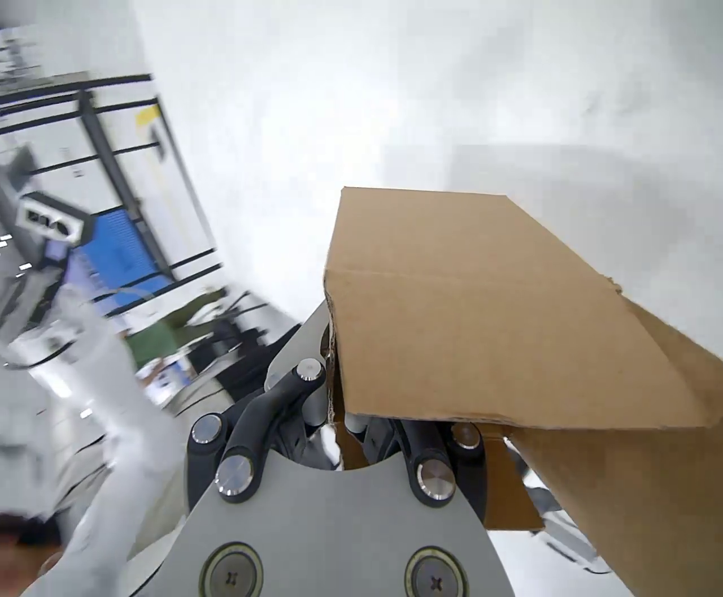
Q1. Judging from the image, how far is the point at (485, 162) from the point at (122, 237)?
[1] 133.9 inches
[2] 213.1 inches
A1. 1

Q2. in the picture how much farther away the point at (122, 237) is than the point at (449, 387)
[1] 332.3 inches
[2] 100.0 inches
[3] 182.3 inches
[4] 605.7 inches
A2. 2

Q3. the point at (301, 500) further than 1 inch from cam
[1] No
[2] Yes
A3. 2

Q4. Estimate the distance from the camera to the point at (566, 53).
[1] 4.5 inches
[2] 7.6 inches
[3] 2.6 inches
A4. 1

Q5. How far is the point at (370, 96) from where the picture was taken?
[1] 5.3 inches
[2] 10.7 inches
[3] 15.4 inches
[4] 7.5 inches
A5. 4

Q6. Distance of the point at (238, 198) from the lens?
[1] 15.7 inches
[2] 7.3 inches
A6. 1

